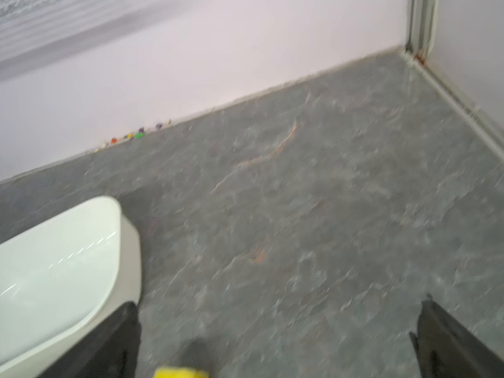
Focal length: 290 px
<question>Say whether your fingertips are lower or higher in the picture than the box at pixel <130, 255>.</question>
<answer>lower</answer>
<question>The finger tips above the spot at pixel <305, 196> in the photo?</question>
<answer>no</answer>
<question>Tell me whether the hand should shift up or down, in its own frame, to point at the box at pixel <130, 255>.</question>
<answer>down</answer>
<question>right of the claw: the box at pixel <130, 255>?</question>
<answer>no</answer>
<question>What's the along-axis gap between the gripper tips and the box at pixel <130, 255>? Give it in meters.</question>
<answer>0.196 m</answer>
